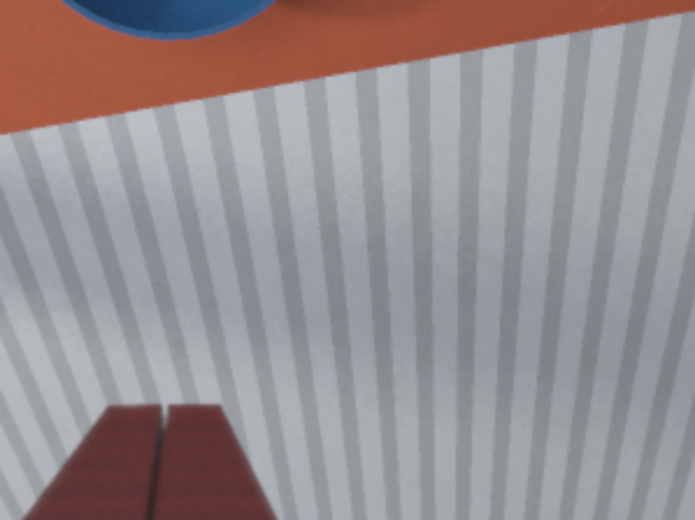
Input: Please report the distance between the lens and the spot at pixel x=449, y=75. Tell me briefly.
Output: It's roughly 15.4 in from the lens.
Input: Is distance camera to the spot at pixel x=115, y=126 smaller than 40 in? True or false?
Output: true
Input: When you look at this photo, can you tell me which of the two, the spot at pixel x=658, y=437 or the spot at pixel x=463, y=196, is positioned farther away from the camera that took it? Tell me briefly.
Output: Probably the spot at pixel x=658, y=437.
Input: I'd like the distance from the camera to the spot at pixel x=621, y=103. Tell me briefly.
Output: I'd estimate 16.1 in.
